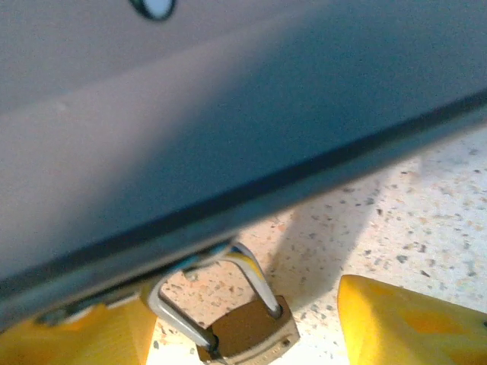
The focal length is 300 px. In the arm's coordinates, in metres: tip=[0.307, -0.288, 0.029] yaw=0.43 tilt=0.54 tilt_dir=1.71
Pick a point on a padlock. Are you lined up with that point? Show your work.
Padlock: pixel (256, 332)
Spot straight below the gripper: (239, 276)
Error right in the picture: about 0.002 m
Error up in the picture: about -0.011 m
Picture right, in the arm's axes = (cos(yaw), sin(yaw)) = (cos(0.43), sin(0.43)) = (0.909, 0.417)
Picture up, in the arm's axes = (-sin(yaw), cos(yaw)) = (-0.417, 0.909)
Move = error right * picture right + error up * picture up = 0.002 * (0.909, 0.417) + (-0.011) * (-0.417, 0.909) = (0.006, -0.009) m
Goal = tip + move = (0.307, -0.288) + (0.006, -0.009) = (0.313, -0.297) m
Distance to move = sqrt(0.006^2 + (-0.009)^2) = 0.011 m
Lined up (within 0.02 m)? 0.011 < 0.02, so yes
